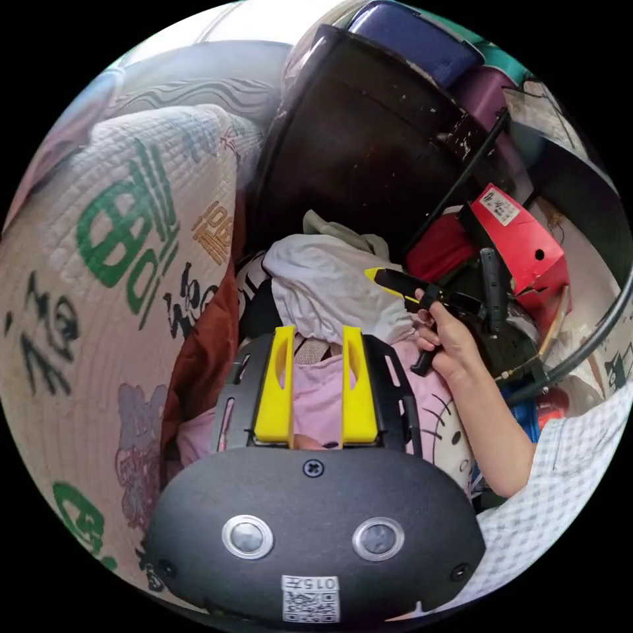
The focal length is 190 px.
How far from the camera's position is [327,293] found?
361 mm

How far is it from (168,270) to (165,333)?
0.079 metres

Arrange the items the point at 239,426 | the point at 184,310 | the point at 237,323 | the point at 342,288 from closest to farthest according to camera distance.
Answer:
the point at 239,426
the point at 184,310
the point at 237,323
the point at 342,288

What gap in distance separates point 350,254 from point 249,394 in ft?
1.236

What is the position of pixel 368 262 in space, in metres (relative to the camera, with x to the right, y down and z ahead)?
(0.113, -0.139, 0.397)

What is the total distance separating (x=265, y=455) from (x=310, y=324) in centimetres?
29.2

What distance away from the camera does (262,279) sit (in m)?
0.407

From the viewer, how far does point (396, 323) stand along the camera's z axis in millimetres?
337

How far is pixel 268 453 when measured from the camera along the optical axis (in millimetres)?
48

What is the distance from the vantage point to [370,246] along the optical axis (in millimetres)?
449

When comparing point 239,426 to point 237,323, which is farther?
point 237,323

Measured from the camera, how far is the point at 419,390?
0.251 m

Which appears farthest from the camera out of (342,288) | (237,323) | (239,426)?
(342,288)

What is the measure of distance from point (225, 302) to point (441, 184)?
0.637 meters

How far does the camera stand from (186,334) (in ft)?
0.741

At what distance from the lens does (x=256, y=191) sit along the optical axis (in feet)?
1.336

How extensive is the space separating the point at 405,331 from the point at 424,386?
0.113 metres

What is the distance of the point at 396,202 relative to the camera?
0.442m

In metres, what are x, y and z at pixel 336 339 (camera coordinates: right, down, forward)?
(0.031, 0.027, 0.324)

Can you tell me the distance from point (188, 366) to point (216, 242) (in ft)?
0.628

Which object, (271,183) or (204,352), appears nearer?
(204,352)

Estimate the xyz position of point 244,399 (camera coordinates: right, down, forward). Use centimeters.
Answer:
(-3.2, 3.3, 7.2)

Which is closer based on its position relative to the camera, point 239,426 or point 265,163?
point 239,426
